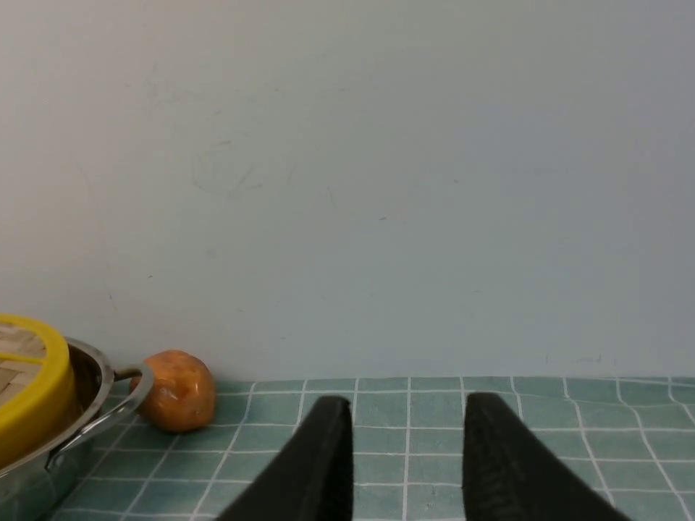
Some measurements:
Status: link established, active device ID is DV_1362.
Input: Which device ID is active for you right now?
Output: The active device ID is DV_1362.
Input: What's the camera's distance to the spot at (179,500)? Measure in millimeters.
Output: 478 millimeters
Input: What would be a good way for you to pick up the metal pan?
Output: Grip it by its handle
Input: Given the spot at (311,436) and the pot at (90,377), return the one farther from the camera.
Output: the pot at (90,377)
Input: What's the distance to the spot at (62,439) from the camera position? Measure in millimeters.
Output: 427 millimeters
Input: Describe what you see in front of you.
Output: Your two dark gripper fingers are over a green surface with a pale grid of lines, with a plain pale wall behind, and at the left are a shiny metal pan holding a yellow-rimmed item and a rounded orange-brown object.
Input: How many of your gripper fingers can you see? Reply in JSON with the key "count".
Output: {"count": 2}
